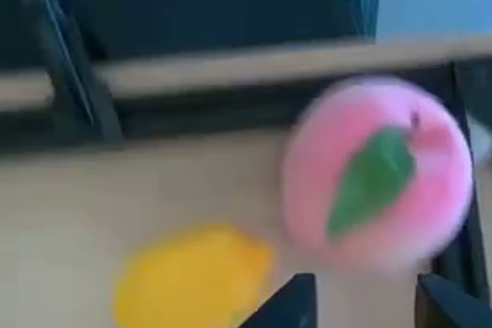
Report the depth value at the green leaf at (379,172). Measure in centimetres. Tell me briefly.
The depth of the green leaf at (379,172) is 18.2 cm.

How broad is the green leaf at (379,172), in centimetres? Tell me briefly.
In reality, the green leaf at (379,172) is 2.1 cm wide.

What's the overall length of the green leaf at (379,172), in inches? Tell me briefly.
The physical length of the green leaf at (379,172) comes to roughly 1.6 in.

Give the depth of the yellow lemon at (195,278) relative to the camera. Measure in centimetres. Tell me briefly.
In this image, the depth of the yellow lemon at (195,278) is roughly 20.7 cm.

